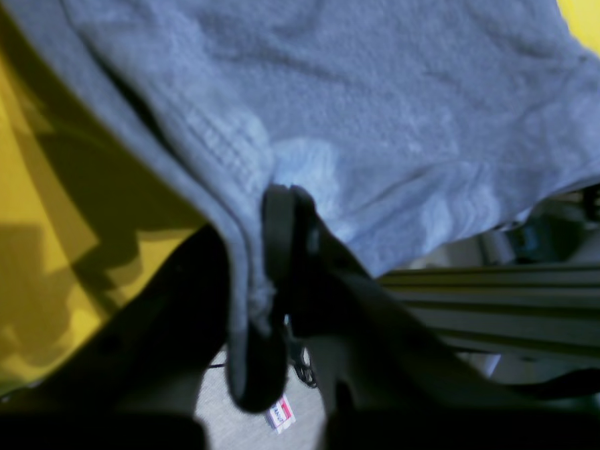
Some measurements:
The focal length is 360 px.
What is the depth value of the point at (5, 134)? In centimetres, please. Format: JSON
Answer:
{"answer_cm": 15.1}
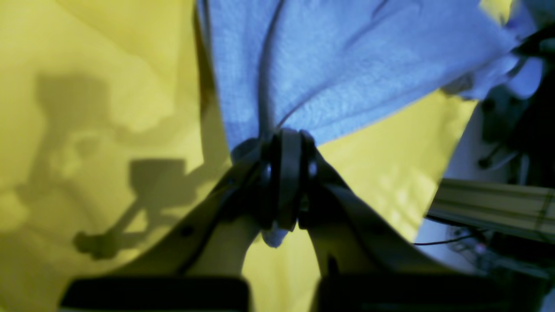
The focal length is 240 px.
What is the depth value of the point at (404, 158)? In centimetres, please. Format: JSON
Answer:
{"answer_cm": 32.6}
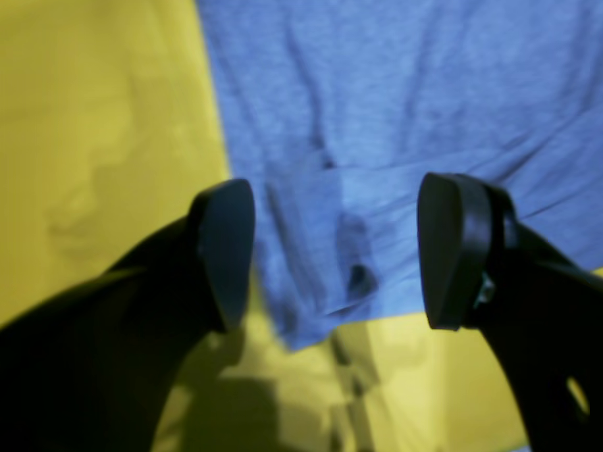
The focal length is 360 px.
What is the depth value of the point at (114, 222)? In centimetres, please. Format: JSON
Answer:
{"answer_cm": 22.2}
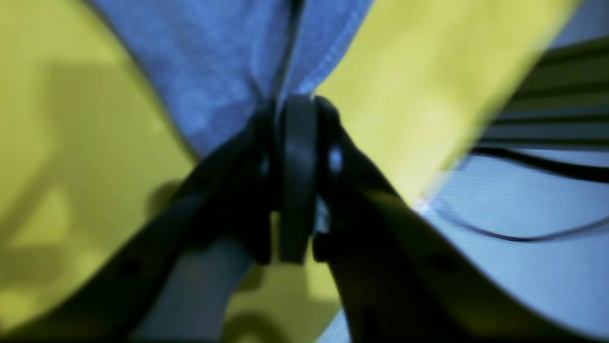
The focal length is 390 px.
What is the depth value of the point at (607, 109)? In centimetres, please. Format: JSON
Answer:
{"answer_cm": 25.1}
